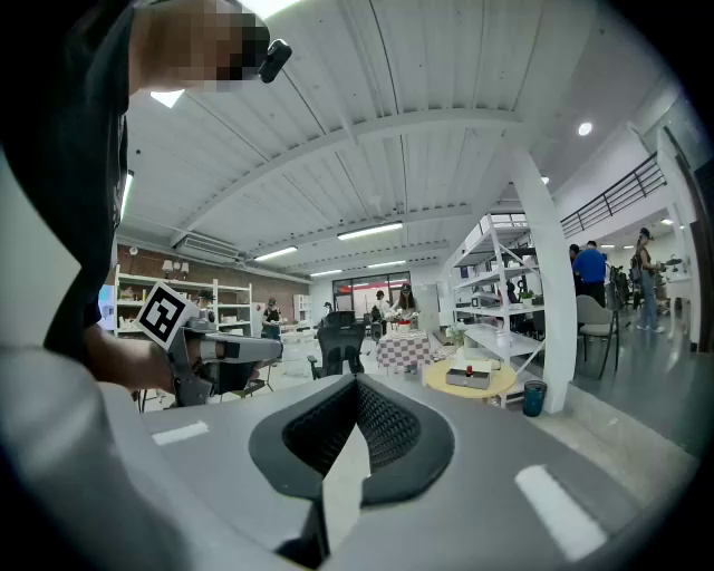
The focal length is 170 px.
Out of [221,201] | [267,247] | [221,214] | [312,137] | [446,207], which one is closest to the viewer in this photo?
[312,137]

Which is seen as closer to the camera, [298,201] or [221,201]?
[221,201]

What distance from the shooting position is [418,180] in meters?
2.08

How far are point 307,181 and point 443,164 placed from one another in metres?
1.81

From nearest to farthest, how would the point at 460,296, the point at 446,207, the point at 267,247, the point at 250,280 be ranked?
the point at 446,207, the point at 267,247, the point at 250,280, the point at 460,296

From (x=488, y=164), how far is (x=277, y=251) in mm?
4046

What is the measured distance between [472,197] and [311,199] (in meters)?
2.75

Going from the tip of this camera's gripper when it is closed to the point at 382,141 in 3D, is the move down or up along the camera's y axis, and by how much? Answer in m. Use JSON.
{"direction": "up", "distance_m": 1.660}

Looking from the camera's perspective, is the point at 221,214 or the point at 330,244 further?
the point at 330,244

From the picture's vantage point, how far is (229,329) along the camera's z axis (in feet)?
11.26

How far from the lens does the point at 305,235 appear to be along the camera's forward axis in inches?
141.18

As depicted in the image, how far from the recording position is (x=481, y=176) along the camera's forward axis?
6.140 ft

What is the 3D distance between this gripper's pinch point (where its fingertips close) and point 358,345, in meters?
1.77

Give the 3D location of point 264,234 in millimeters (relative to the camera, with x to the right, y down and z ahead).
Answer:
(-1957, -1200, 3271)

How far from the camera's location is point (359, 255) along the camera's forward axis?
5.07 m

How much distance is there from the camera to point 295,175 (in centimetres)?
184.7

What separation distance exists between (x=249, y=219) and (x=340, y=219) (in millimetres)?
1695

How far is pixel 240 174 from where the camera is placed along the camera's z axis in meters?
1.60

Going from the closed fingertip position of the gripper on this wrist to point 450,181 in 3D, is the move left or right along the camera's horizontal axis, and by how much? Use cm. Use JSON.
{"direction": "right", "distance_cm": 139.9}

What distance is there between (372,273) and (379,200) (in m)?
3.09

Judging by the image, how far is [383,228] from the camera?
277.4cm

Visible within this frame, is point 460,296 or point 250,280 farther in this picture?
point 460,296

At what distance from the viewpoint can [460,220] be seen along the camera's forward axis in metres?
3.25

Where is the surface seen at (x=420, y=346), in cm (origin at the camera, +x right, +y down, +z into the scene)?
(78.1, 68.4, 194.6)

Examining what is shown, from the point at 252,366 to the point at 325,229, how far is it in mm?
3523

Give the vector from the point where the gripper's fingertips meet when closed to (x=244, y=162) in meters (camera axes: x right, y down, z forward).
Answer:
(-1.263, -1.519, 1.334)

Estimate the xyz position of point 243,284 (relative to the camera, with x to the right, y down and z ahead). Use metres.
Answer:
(-3.303, -0.167, 4.430)
